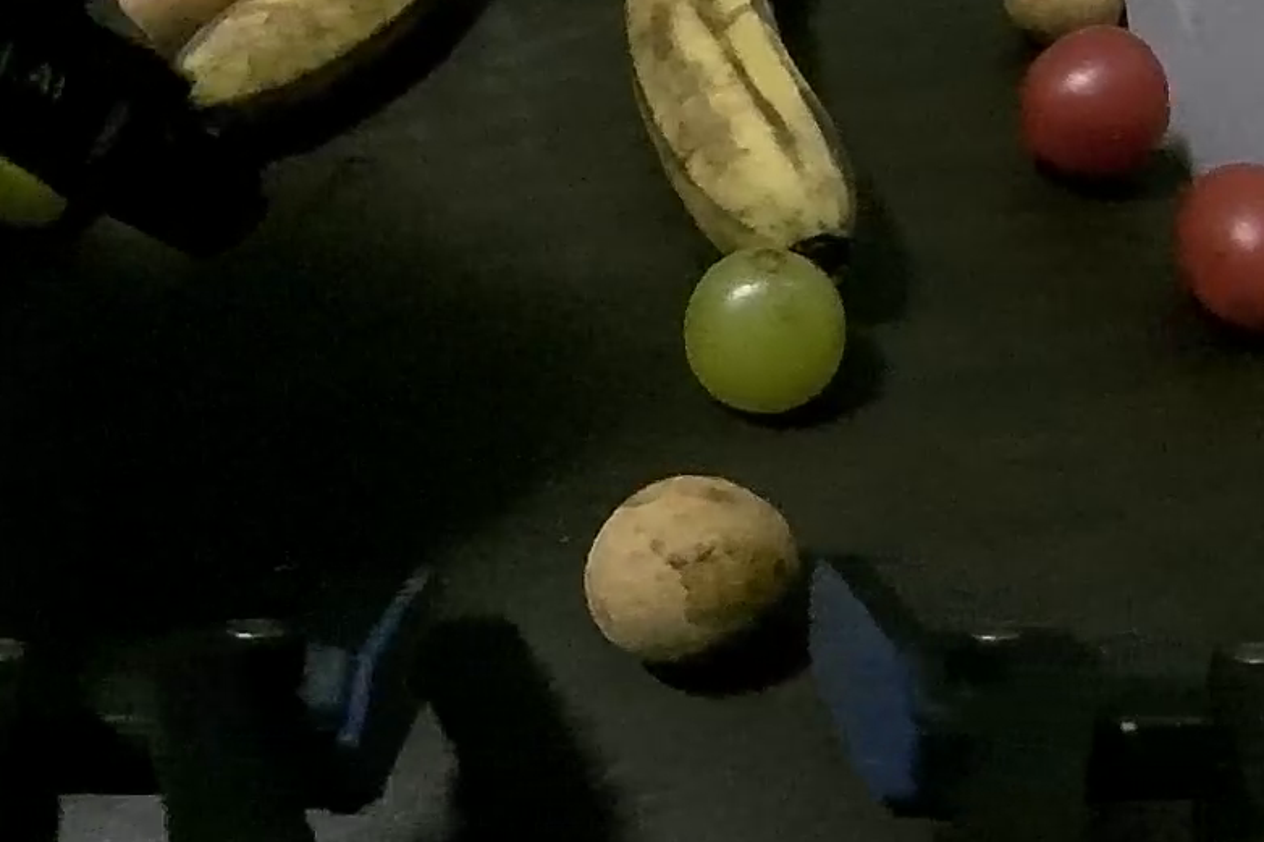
Hey, how wide's the large pale round fruit at (692, 558)?
Options: 0.018 m | 0.029 m | 0.007 m | 0.011 m

0.029 m

From the green fruit at (765, 332), how far is the large pale round fruit at (692, 558)?
Options: 0.084 m | 0.046 m

0.046 m

How broad is the green fruit at (765, 332)?

0.026 m.

What's the camera depth reading for the large pale round fruit at (692, 558)?
Options: 0.334 m | 0.154 m

0.154 m

